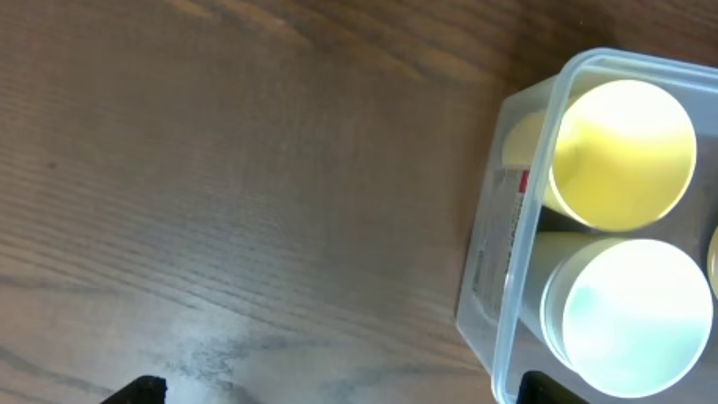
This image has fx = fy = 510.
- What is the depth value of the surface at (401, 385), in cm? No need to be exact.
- approximately 35 cm
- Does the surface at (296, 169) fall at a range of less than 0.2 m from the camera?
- no
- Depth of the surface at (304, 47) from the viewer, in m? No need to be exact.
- approximately 0.32 m
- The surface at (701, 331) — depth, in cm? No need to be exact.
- approximately 25 cm
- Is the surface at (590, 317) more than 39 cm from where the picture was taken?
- no
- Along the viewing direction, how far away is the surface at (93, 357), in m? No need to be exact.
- approximately 0.32 m
